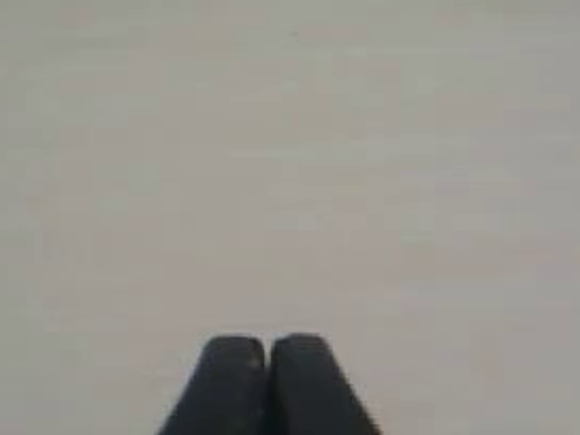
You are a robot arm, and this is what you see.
How far away does point (152, 333) sit from the point where this was shot (metres)? A rough figure will do. Answer: approximately 0.39 m
the depth at point (323, 56) (metres)? A rough figure will do. Answer: approximately 0.55 m
Point (431, 316) is how far from the camera (metres)? A rough figure will do. Answer: approximately 0.39 m
How far away does point (286, 252) sit from the point where this was shot (metres)? A rough figure will do. Answer: approximately 0.42 m
How far from point (519, 295) is point (152, 333) (metres)? A rough figure will do. Answer: approximately 0.14 m
Where along the depth axis is point (519, 295), counting from the camera (metres)? A rough figure will do. Answer: approximately 0.40 m
Straight-line distance, point (286, 252) to point (146, 305) (metres)? A rough figure will do. Answer: approximately 0.06 m
